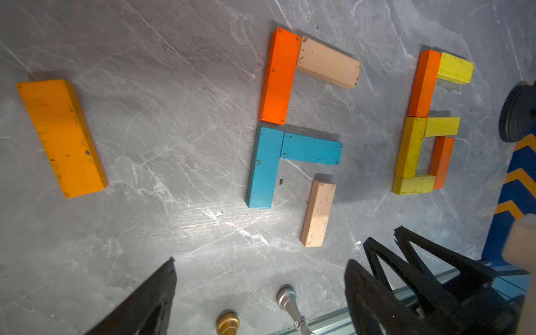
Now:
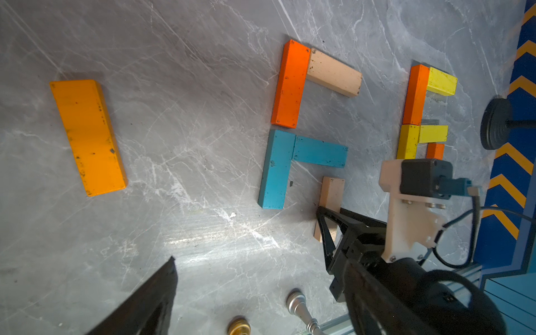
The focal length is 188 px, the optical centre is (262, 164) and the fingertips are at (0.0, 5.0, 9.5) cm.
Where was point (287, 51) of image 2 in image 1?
[274, 41]
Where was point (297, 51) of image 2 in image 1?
[285, 40]
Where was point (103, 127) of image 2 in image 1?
[76, 129]
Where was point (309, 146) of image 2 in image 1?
[299, 143]
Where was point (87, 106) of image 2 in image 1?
[58, 107]
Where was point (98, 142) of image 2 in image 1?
[72, 144]
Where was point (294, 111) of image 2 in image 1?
[282, 106]
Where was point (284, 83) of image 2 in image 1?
[271, 76]
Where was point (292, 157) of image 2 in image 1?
[281, 155]
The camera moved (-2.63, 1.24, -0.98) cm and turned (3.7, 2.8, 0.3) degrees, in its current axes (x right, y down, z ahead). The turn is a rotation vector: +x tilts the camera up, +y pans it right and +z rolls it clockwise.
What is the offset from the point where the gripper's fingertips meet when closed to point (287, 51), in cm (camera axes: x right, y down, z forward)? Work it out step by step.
Match in image 1: (274, 41)
Lens distortion: small
With the camera's turn undone = (274, 41) rotated by (-3.7, -2.8, -0.3) degrees = (264, 58)
Parallax in x = 264 − 287 = -23 px
Pixels from centre = 264 − 262 = 2 px
Depth = (focal length × move right − pixels from centre × move ahead) ÷ parallax = (188 × (-2.63) − 2 × (-0.98)) ÷ (-23) = (-494.44 − (-1.96)) ÷ (-23) = -492.48 ÷ (-23) = 21.4 cm
Right of the camera ≈ 2.9 cm
Down from the camera ≈ -12.1 cm
From the fingertips = (right, down, depth) − fingertips = (2.9, -12.1, 21.4) − (0.0, 5.0, 9.5) = (2.9, -17.1, 11.9) cm
Would the fingertips close on that exact spot? no
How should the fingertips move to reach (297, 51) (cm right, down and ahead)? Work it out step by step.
Match in image 1: (285, 40)
Lens distortion: small
With the camera's turn undone = (285, 40) rotated by (-3.7, -2.8, -0.3) degrees = (274, 57)
Parallax in x = 274 − 297 = -23 px
Pixels from centre = 274 − 262 = 12 px
Depth = (focal length × move right − pixels from centre × move ahead) ÷ parallax = (188 × (-2.63) − 12 × (-0.98)) ÷ (-23) = (-494.44 − (-11.76)) ÷ (-23) = -482.68 ÷ (-23) = 21.0 cm
Right of the camera ≈ 3.9 cm
Down from the camera ≈ -11.8 cm
From the fingertips = (right, down, depth) − fingertips = (3.9, -11.8, 21.0) − (0.0, 5.0, 9.5) = (3.9, -16.8, 11.5) cm
Would the fingertips close on that exact spot? no
